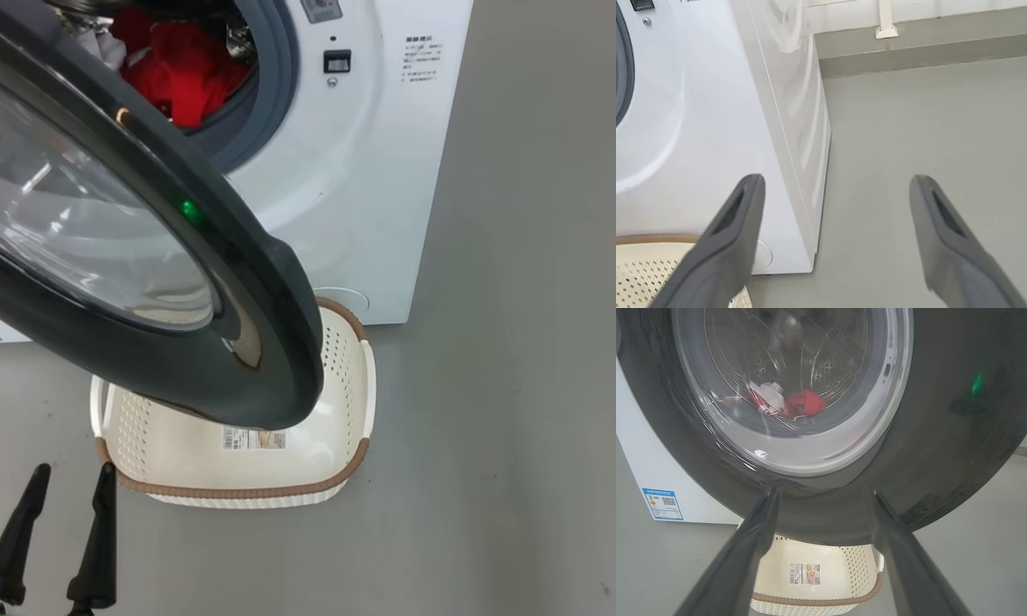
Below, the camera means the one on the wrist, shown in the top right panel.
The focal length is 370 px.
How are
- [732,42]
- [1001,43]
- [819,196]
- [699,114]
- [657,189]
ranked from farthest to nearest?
[1001,43], [819,196], [657,189], [699,114], [732,42]

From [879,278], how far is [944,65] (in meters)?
0.748

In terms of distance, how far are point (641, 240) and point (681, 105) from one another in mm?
259

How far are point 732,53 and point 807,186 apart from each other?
0.953 feet

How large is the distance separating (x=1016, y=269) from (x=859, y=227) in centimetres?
25.4

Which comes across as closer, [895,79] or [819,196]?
[819,196]

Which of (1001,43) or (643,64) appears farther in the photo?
(1001,43)

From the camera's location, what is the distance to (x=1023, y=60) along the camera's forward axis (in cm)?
103.8

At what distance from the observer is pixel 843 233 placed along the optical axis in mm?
671

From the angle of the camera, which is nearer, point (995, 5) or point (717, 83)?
point (717, 83)

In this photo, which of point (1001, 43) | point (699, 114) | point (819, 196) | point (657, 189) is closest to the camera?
point (699, 114)

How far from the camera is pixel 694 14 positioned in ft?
1.138

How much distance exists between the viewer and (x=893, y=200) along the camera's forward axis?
0.710 m

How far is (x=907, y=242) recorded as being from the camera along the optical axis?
2.058 feet

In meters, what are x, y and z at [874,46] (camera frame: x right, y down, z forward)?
(0.168, -0.336, 1.126)

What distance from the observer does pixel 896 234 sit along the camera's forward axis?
64.4cm

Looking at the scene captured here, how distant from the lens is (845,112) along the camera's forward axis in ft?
3.249

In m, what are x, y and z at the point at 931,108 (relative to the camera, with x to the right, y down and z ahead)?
(0.282, -0.116, 0.927)

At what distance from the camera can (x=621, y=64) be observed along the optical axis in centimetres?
40.7

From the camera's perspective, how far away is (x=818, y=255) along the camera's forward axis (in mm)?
643

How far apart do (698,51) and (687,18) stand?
0.116 ft

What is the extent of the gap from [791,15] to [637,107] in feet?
0.864

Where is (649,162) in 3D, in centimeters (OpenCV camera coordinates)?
(-22.7, 1.1, 49.0)
